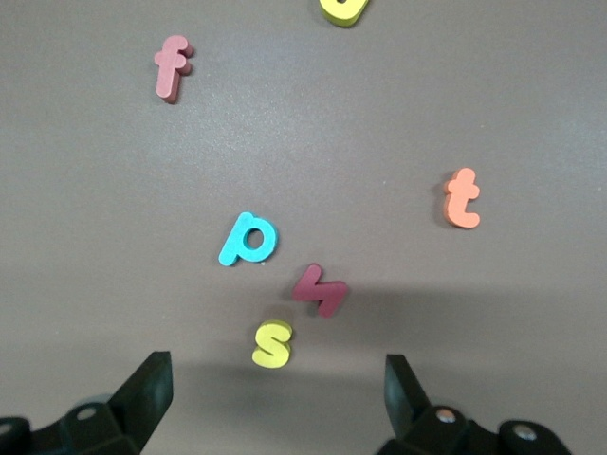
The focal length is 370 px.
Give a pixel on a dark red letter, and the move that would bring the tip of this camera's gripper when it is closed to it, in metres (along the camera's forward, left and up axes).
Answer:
[321,288], offset (0.033, -0.019, 0.028)

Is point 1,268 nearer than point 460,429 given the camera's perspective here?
No

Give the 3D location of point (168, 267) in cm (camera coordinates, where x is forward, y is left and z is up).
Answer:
(20.7, 7.8, -2.2)

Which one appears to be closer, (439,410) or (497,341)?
(439,410)

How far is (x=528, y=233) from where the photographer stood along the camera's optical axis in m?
0.199

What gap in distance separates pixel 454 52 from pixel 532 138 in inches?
2.48

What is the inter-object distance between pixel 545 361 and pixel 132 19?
298mm

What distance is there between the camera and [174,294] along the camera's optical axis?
0.681ft

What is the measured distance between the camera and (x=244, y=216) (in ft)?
0.645

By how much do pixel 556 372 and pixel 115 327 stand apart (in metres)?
0.250

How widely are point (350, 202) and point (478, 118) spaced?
0.271 ft

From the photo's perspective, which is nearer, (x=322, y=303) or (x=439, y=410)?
(x=439, y=410)

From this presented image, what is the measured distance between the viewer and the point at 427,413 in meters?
0.106

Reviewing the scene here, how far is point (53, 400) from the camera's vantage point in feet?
0.696

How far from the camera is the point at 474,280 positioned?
0.660 feet

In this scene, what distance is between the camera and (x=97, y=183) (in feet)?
0.677

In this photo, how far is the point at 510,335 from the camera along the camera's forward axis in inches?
7.94

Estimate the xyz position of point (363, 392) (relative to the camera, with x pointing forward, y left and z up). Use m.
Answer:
(0.206, -0.033, -0.092)
